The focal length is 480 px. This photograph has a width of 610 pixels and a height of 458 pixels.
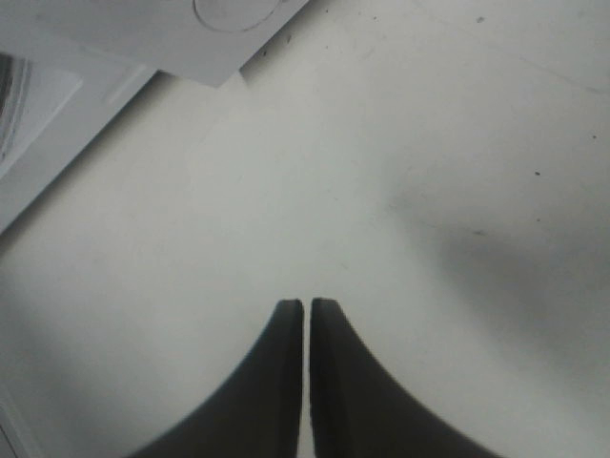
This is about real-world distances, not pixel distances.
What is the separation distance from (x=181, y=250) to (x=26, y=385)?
17.8cm

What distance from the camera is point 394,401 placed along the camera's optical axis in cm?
7.4

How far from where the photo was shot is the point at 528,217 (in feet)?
0.529

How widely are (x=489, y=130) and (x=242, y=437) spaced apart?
14.1 centimetres

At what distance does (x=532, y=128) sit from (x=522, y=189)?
2.1cm

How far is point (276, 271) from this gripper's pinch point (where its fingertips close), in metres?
0.100

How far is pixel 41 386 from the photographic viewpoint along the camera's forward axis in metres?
0.321

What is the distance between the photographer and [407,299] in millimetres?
184

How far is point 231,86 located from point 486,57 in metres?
0.123

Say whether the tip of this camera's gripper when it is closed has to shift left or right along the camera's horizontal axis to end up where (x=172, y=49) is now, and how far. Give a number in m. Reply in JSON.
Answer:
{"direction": "left", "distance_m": 0.051}

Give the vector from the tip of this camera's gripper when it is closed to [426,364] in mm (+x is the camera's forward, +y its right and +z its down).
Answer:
(59, 45, 26)

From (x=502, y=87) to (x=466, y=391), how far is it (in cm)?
10.8

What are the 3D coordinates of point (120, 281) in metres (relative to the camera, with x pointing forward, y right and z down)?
(0.282, -0.108, 0.042)

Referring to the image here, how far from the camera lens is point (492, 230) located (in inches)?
6.59

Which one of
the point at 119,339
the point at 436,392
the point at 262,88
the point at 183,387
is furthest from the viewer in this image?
the point at 119,339

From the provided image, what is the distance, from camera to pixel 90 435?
0.953 feet

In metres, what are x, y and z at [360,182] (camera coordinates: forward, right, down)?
(0.197, 0.023, -0.011)

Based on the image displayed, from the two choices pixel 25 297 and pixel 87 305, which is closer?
pixel 87 305

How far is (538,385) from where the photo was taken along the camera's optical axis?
0.158 metres

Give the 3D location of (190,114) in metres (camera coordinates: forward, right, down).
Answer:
(0.256, -0.061, -0.052)

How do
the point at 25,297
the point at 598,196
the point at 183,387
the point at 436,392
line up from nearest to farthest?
the point at 598,196 < the point at 436,392 < the point at 183,387 < the point at 25,297

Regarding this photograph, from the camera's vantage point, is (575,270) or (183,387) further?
(183,387)

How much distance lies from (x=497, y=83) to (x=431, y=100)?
0.077 feet

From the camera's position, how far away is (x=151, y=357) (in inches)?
10.39

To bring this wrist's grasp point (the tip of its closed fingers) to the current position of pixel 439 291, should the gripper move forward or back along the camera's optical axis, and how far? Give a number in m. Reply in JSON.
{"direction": "forward", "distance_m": 0.057}

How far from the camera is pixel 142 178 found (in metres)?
0.275

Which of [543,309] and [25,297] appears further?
[25,297]
